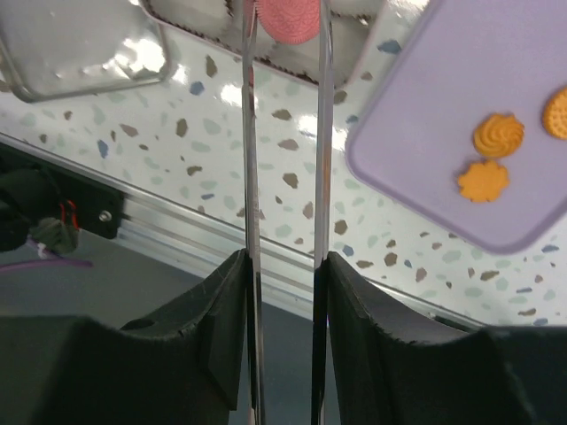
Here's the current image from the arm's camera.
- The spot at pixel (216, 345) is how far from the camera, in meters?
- 0.079 meters
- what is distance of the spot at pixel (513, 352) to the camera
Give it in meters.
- 0.032 meters
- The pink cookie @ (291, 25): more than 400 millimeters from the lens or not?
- no
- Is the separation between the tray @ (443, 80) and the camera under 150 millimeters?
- no
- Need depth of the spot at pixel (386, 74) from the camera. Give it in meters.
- 0.314 meters
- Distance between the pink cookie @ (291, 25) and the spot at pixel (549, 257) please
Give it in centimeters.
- 36.6 centimeters
